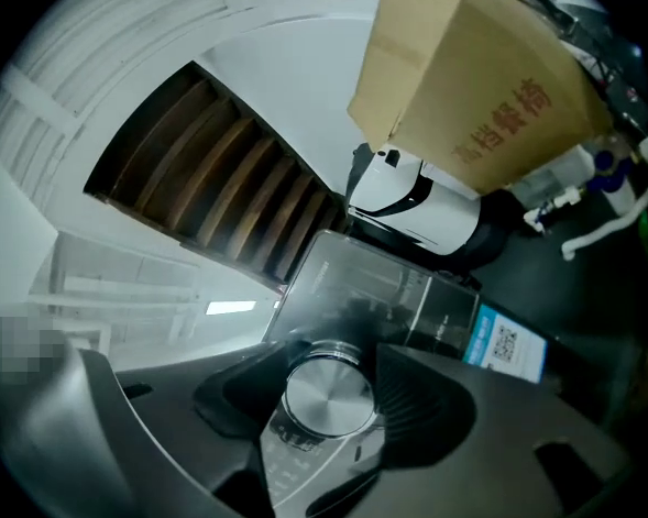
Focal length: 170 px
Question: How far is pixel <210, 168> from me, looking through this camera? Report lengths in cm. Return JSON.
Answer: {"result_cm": 106.3}

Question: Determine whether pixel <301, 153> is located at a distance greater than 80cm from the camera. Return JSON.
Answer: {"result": true}

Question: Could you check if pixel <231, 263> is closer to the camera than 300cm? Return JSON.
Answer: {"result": true}

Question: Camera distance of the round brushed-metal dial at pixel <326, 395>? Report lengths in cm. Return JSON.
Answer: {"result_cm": 7.9}

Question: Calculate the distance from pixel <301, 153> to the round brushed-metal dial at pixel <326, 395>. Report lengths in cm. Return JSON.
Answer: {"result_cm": 195.9}

